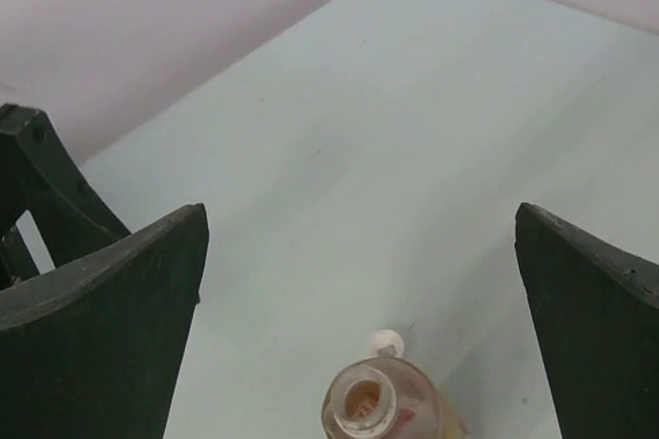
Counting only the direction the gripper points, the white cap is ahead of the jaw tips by three inches.
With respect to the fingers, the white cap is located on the right.
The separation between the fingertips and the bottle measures five inches.
